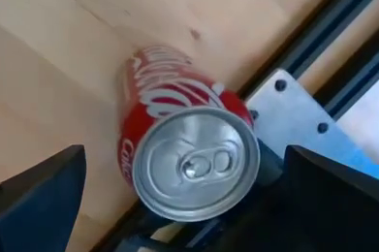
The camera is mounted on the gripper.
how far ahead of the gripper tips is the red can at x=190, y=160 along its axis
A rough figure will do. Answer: 18 mm.
